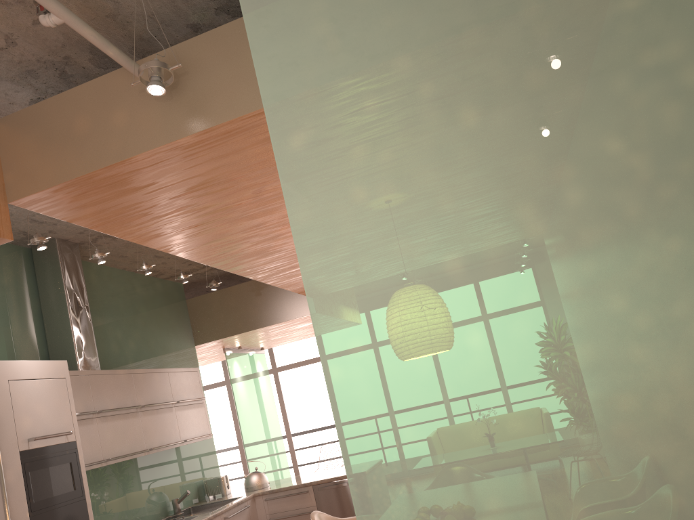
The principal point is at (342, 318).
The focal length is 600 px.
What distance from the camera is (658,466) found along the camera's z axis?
954 mm

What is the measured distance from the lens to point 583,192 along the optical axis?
1011 millimetres

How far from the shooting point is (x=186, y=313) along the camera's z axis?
7.11 m

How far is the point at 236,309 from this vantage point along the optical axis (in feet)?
23.0

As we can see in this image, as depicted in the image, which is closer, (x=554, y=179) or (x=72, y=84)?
(x=554, y=179)

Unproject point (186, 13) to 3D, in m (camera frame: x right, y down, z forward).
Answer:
(-0.68, -1.33, 2.62)

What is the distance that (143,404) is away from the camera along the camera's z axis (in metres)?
5.21

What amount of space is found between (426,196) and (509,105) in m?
0.21

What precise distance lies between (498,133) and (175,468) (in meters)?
5.73

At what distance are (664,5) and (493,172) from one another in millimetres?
383

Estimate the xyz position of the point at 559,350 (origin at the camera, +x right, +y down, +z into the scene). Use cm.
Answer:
(36, 5, 100)

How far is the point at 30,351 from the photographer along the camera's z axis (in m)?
4.65

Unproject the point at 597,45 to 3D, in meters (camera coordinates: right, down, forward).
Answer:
(0.44, -0.47, 1.02)

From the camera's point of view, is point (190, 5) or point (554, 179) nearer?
point (554, 179)

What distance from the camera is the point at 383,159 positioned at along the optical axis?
1.11 meters

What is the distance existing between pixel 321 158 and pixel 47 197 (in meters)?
2.03

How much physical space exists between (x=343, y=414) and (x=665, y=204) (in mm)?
650

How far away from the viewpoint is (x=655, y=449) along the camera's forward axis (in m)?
0.96

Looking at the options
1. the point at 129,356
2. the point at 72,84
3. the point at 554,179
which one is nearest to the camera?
the point at 554,179

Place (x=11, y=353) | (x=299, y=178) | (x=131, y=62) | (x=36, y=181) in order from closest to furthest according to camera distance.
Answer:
(x=299, y=178)
(x=131, y=62)
(x=36, y=181)
(x=11, y=353)

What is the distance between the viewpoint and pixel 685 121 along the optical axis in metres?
0.98

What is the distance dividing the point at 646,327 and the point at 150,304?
6.03 metres

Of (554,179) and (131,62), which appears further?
(131,62)
